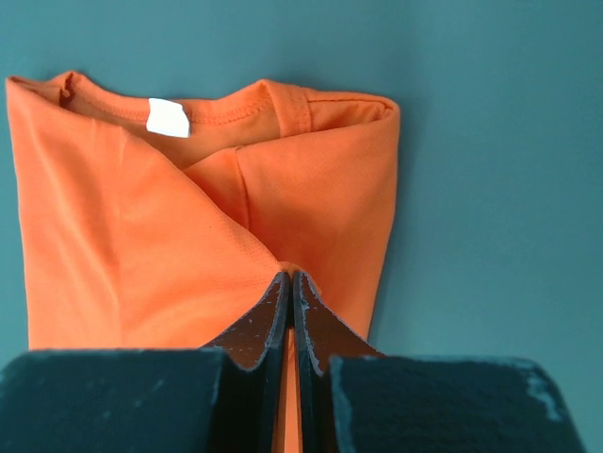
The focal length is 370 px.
Find the distance between the surface at (300,109) and the surface at (24,38).
[1] 7.7 in [2] 1.8 in [3] 4.7 in [4] 2.9 in
1

How far apart are the surface at (106,254) and the surface at (525,206) in real space, point to point?
[1] 8.3 in [2] 3.8 in
1

Tell me how far into the scene the surface at (51,306) sits, measured from the camera.
[1] 6.6 in [2] 9.3 in
2

Determine the distance from the surface at (203,313) to the surface at (51,306).
[1] 5.0 in [2] 3.2 in [3] 7.8 in
1

please estimate depth for the surface at (181,236)
[1] 7.0 in [2] 15.8 in [3] 4.7 in [4] 10.5 in
1

